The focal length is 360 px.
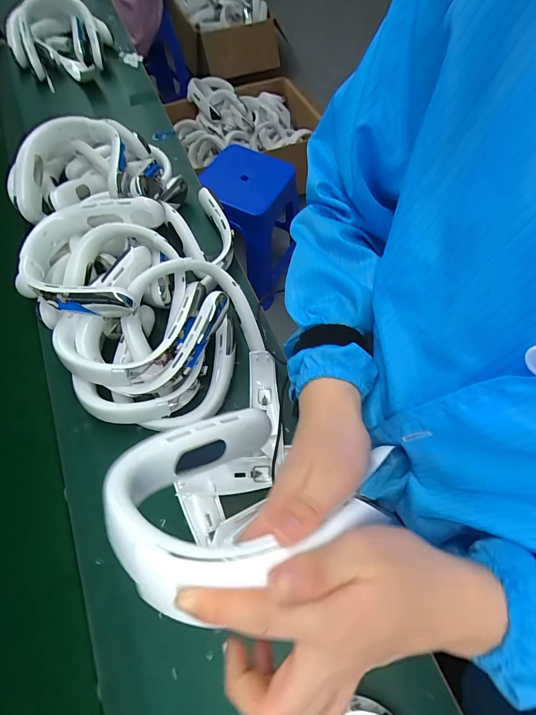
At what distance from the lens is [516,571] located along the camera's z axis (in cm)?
20.5

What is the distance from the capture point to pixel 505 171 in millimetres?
166

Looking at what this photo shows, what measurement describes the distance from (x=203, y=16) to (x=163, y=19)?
21.77 inches

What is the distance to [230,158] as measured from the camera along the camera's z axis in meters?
1.319

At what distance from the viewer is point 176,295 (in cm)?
58.6

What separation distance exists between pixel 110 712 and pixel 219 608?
432 mm

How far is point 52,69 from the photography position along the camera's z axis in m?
0.955

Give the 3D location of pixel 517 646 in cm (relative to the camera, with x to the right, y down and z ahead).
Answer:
(13.4, 15.5, 19.0)

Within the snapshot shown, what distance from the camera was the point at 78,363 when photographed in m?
0.478

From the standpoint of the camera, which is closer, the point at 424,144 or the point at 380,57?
the point at 424,144

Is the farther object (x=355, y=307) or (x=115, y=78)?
(x=115, y=78)

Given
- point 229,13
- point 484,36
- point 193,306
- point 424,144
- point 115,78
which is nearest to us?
point 484,36

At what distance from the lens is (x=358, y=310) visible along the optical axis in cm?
29.0

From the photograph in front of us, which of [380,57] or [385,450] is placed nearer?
[380,57]

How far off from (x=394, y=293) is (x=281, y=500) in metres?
0.155

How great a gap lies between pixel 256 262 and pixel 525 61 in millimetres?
1401

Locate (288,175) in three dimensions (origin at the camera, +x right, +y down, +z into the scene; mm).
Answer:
(77, -686, 1339)

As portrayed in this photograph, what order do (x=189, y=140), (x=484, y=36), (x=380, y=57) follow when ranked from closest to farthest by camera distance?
1. (x=484, y=36)
2. (x=380, y=57)
3. (x=189, y=140)

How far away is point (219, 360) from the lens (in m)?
0.571

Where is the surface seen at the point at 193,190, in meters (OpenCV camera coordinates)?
(-0.164, -0.365, 0.778)

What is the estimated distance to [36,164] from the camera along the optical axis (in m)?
0.670

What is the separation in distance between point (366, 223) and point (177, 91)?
2.517 metres

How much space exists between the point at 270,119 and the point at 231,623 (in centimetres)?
209.4
